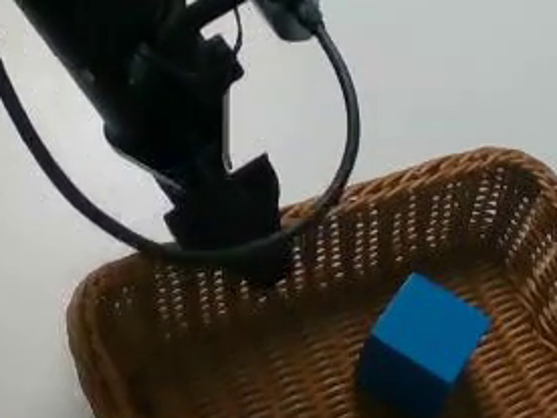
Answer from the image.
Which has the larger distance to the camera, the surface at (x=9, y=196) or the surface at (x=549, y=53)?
The farther one is the surface at (x=549, y=53).
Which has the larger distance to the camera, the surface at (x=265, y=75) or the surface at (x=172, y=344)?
The farther one is the surface at (x=265, y=75).
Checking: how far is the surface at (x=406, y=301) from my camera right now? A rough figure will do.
Around 65 cm.
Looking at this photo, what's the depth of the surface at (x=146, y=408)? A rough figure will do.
Estimated at 66 cm.
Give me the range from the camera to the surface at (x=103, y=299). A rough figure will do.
63 cm, roughly.
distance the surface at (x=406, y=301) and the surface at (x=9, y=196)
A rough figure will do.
The distance is about 25 cm.
